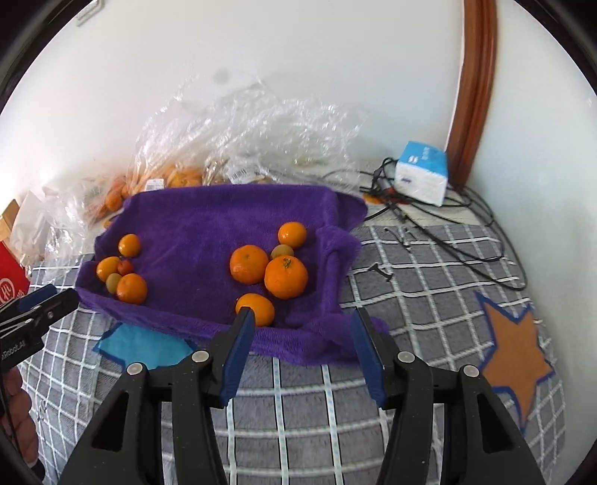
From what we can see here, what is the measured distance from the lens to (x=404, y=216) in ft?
0.994

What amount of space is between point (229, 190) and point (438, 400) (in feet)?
1.060

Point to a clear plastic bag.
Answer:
[179,164]

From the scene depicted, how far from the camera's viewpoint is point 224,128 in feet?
1.129

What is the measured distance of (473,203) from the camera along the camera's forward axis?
0.361 m

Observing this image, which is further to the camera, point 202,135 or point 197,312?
point 202,135

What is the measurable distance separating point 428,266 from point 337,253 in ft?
0.409

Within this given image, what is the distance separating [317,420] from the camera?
15.0 cm

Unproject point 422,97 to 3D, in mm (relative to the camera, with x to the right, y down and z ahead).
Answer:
(246, -322, 346)

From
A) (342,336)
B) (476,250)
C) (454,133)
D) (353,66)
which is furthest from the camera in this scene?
(454,133)

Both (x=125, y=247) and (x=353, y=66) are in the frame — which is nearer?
(x=125, y=247)

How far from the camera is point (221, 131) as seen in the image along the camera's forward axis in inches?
13.68

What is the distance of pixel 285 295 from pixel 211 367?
0.459 feet

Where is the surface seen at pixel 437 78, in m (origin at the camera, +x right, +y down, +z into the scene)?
(0.279, -0.363, 0.307)

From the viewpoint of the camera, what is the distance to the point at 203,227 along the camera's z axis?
0.296 m

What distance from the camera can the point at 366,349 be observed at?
0.083 metres

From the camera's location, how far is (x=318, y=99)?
1.167 feet

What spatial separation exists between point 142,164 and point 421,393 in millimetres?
500
